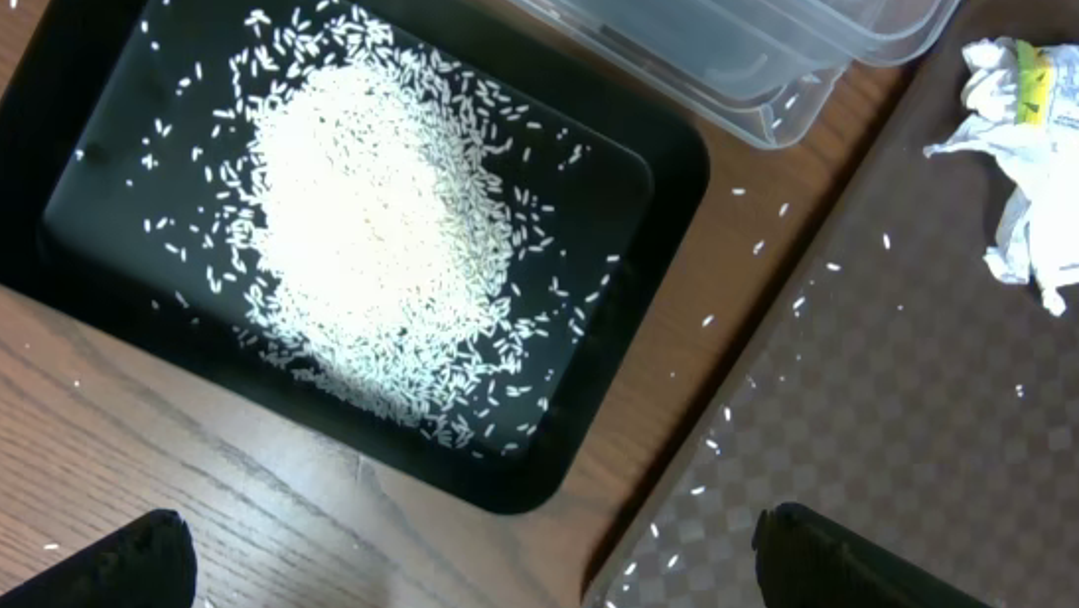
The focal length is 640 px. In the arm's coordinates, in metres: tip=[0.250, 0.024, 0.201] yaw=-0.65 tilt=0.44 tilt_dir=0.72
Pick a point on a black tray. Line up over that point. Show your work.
Black tray: pixel (46, 226)
Where the gripper would land: (427, 377)
Gap right in the image ≈ -0.173 m
Gap up in the image ≈ 0.068 m
Image right, in the arm's axes = (cos(yaw), sin(yaw)) = (cos(-0.65), sin(-0.65)) = (0.796, -0.605)
Image up, in the arm's axes = (-sin(yaw), cos(yaw)) = (0.605, 0.796)
Move = gap right × image right + gap up × image up = -0.173 × (0.796, -0.605) + 0.068 × (0.605, 0.796) = (-0.097, 0.159) m
Target = tip + move = (0.250, 0.024) + (-0.097, 0.159) = (0.153, 0.183) m
Distance to move = √((-0.097)² + 0.159²) = 0.186 m
Lined up already (within 0.02 m)? 0.186 ≥ 0.02, so no
